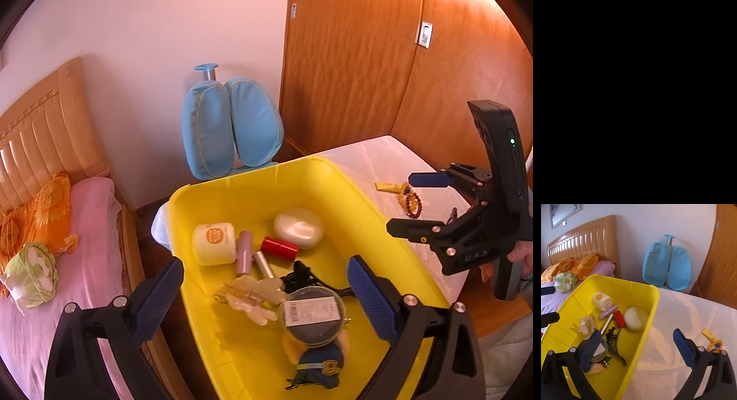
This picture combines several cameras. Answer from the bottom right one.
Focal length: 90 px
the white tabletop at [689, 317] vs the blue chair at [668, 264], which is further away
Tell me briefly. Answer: The blue chair is more distant.
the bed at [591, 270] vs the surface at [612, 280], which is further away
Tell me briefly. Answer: The bed at [591, 270] is more distant.
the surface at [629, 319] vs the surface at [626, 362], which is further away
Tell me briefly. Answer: The surface at [629, 319] is more distant.
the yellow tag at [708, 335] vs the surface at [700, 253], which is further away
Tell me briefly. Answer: The surface at [700, 253] is more distant.
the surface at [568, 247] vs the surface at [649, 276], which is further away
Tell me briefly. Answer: The surface at [568, 247] is more distant.
